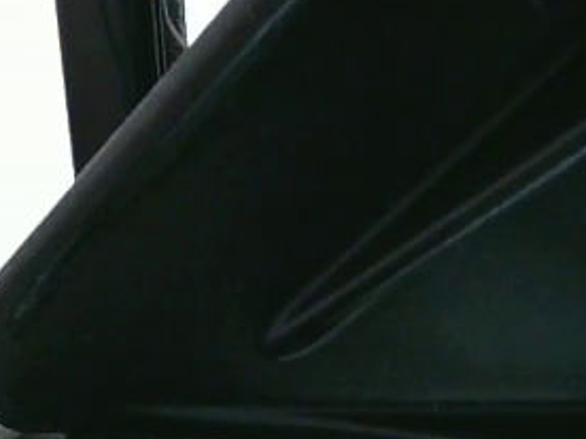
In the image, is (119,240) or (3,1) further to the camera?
(3,1)

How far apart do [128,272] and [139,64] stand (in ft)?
0.067

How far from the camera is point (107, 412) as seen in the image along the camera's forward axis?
85 millimetres

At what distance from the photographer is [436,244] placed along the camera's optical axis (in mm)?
73

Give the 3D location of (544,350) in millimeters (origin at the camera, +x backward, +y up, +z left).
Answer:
(-75, -12, -22)

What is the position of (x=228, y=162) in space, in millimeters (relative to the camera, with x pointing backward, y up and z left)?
(-73, 5, 6)

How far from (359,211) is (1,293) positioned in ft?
0.121

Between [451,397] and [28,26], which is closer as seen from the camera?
[451,397]

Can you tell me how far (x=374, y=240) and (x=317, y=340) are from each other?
0.039ft

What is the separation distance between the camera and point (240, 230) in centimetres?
7.6

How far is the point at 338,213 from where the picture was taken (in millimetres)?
74

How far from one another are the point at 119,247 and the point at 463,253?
3.2cm

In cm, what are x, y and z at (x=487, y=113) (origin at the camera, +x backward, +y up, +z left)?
(-6.7, 0.8, -1.5)

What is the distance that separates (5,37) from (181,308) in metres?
0.164

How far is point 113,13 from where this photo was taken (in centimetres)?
7.8

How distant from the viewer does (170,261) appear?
0.079 metres

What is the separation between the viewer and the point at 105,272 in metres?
0.080

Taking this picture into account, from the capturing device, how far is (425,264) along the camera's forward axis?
7.4 cm

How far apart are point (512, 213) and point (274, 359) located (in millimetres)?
27

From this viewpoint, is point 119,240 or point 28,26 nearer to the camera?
point 119,240

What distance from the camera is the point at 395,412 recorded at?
79 mm
